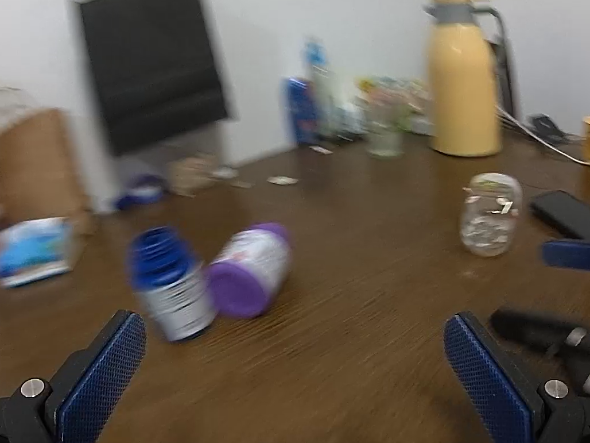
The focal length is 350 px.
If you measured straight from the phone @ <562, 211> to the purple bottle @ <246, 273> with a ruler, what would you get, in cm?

About 38.2 cm.

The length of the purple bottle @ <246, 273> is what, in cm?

About 10.8 cm.

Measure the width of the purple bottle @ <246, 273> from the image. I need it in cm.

About 6.4 cm.

